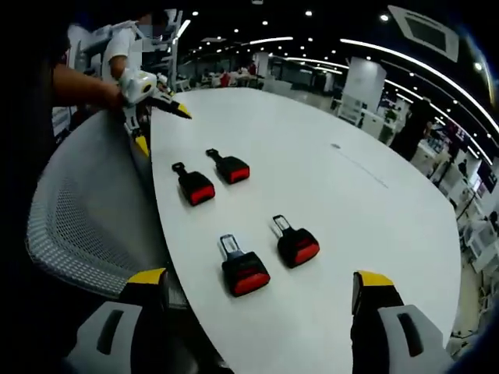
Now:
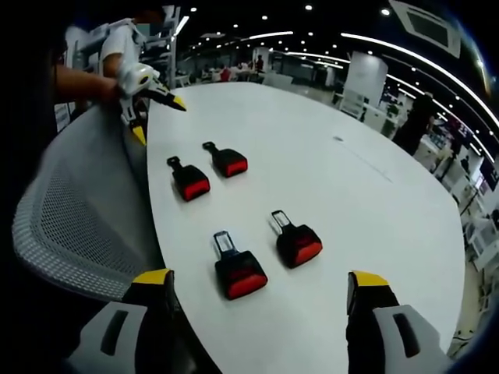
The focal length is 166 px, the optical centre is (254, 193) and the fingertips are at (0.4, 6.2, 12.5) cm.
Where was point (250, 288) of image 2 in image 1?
[254, 286]
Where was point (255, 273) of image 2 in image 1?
[259, 272]
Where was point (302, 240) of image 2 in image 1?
[301, 242]
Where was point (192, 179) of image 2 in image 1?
[198, 185]
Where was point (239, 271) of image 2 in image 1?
[244, 271]
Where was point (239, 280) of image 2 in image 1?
[244, 279]
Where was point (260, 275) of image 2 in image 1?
[263, 274]
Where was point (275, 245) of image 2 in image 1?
[276, 246]
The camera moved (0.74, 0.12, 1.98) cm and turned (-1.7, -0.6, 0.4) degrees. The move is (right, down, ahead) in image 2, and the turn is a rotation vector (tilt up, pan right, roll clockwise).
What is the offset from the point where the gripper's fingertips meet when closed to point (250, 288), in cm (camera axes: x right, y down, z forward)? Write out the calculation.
Same point in image 1: (254, 286)
Lens distortion: too large to triangulate
Estimated depth ≈ 16.2 cm
Right of the camera ≈ -0.4 cm
Down from the camera ≈ 10.5 cm
From the fingertips = (right, down, depth) - fingertips = (-0.4, 10.5, 16.2) - (0.4, 6.2, 12.5) = (-0.8, 4.3, 3.7) cm
Would the fingertips close on that exact spot? no
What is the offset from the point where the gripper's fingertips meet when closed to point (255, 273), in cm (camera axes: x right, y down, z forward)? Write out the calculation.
Same point in image 1: (259, 272)
Lens distortion: small
Without the rotation = (259, 272) rotated by (1.7, 0.6, -0.4) degrees = (261, 266)
Shift in y = 266 - 273 = -7 px, too small to triangulate
Estimated depth ≈ 16.7 cm
Right of the camera ≈ 0.1 cm
Down from the camera ≈ 8.8 cm
From the fingertips = (right, down, depth) - fingertips = (0.1, 8.8, 16.7) - (0.4, 6.2, 12.5) = (-0.3, 2.6, 4.2) cm
Would the fingertips close on that exact spot? no
